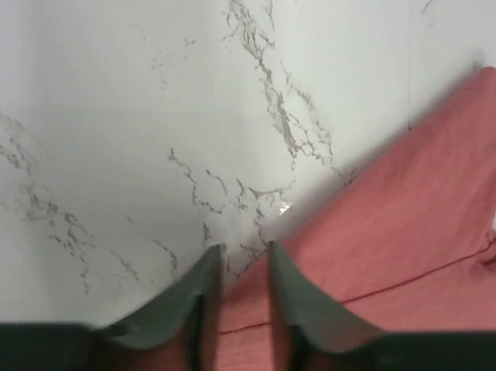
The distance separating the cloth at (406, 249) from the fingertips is 4 inches.
